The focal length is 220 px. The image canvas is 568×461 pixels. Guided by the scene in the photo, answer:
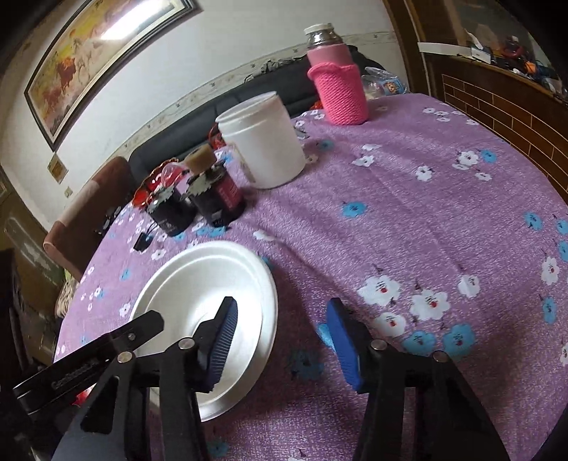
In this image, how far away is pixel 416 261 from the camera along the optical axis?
135mm

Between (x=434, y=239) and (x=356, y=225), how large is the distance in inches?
2.71

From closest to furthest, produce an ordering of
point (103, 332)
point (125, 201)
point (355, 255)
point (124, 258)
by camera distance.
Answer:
1. point (355, 255)
2. point (103, 332)
3. point (124, 258)
4. point (125, 201)

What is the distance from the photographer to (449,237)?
0.435ft

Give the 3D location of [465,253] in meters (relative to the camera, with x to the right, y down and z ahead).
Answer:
(0.138, 0.006, 0.119)

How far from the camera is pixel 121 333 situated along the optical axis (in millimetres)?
104

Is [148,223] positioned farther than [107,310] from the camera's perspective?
Yes

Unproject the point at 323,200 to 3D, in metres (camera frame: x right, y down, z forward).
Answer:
(0.044, -0.045, 0.216)

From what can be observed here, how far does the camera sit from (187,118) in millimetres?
1142

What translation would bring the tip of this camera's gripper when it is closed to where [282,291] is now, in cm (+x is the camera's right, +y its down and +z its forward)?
(0.0, -0.1, 3.5)

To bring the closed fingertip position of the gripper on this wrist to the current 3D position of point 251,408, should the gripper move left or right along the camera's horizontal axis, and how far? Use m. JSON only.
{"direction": "left", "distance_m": 0.020}

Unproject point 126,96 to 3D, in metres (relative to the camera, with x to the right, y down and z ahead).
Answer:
(-1.165, -1.125, 1.046)

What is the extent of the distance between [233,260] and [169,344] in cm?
9.6

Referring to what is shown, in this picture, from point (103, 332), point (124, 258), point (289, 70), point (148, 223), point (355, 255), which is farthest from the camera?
point (289, 70)

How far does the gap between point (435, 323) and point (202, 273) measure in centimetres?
17.8

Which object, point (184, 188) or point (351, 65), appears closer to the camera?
point (351, 65)

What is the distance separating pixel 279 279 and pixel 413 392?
0.13m

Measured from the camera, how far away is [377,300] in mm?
131

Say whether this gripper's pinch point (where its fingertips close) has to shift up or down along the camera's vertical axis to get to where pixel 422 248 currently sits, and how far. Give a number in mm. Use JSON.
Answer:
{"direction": "up", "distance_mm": 34}

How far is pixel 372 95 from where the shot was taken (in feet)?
2.41

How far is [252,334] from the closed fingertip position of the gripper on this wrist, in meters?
0.04

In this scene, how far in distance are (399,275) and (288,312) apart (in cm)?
8.3

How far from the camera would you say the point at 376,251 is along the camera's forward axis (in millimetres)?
154

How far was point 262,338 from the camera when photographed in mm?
100

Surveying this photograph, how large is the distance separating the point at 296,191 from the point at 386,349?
0.20 metres

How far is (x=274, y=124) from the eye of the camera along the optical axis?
8.47 inches

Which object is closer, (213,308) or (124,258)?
(213,308)
